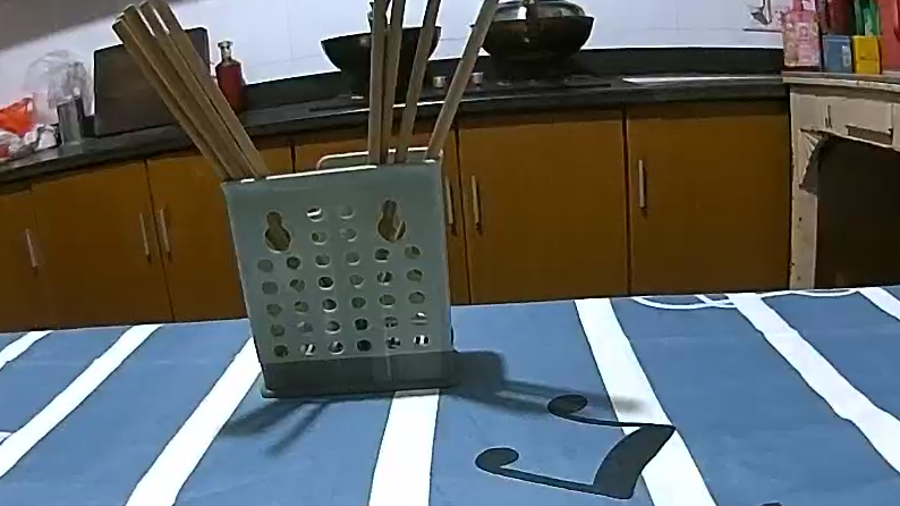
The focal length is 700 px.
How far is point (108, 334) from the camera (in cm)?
59.4
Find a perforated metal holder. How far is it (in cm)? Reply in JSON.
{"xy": [337, 251], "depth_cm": 41.3}
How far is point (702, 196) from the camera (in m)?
1.542
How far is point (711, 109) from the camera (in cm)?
146.9
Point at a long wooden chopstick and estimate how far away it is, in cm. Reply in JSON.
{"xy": [249, 153], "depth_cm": 39.6}
